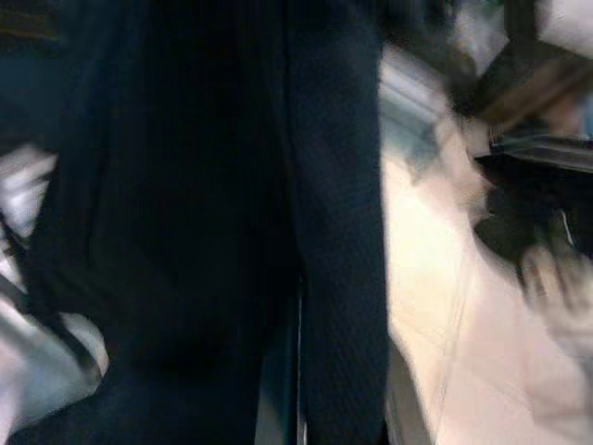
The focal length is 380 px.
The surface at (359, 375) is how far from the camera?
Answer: 5.8cm
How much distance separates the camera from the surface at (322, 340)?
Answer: 6.2cm
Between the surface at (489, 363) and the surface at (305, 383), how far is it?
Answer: 104.8cm
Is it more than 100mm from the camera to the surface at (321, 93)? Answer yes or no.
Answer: no
